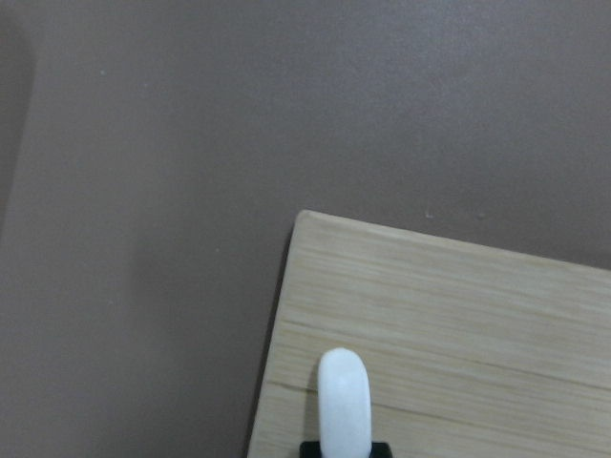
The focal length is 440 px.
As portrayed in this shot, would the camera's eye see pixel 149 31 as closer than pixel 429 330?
No

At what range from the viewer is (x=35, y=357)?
21.3 cm

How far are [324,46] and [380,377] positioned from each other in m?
0.154

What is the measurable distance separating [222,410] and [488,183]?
0.539ft

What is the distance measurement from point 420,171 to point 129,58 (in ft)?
0.492

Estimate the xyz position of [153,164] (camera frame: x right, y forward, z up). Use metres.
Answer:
(-0.074, 0.212, 0.030)

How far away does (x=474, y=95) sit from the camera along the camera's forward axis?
0.679 ft

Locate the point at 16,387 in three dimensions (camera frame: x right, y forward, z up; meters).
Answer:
(-0.141, 0.213, -0.078)

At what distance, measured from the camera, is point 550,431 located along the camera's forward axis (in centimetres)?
18.7

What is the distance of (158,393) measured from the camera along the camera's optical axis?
8.29 inches

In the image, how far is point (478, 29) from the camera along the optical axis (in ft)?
0.679

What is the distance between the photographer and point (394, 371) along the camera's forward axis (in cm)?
19.0

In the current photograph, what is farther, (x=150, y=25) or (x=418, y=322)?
(x=150, y=25)

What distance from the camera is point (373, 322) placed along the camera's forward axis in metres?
0.191

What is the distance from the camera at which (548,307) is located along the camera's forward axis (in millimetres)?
188

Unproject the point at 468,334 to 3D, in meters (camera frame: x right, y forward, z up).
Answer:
(0.069, 0.189, -0.046)

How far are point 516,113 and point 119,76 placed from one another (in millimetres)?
190

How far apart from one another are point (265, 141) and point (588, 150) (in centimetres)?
15.1

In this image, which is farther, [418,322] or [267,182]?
[267,182]

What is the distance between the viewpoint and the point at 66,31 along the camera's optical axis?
21.5 centimetres

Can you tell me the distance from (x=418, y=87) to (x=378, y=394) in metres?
0.141
